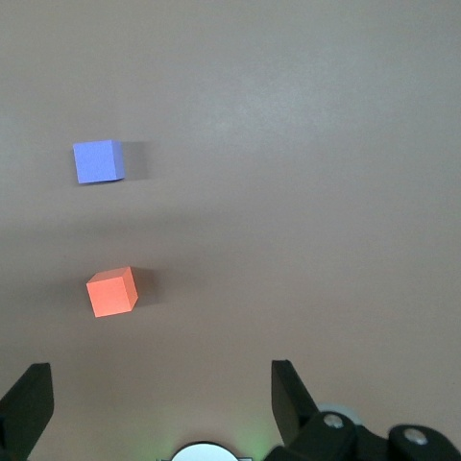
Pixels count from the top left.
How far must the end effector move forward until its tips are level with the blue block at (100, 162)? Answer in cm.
41.3 centimeters.
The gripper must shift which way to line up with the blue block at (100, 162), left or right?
Left.
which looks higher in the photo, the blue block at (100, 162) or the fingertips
The blue block at (100, 162).
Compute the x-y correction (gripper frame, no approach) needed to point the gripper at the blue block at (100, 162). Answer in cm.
Left: 11.5 centimeters / up: 11.7 centimeters.
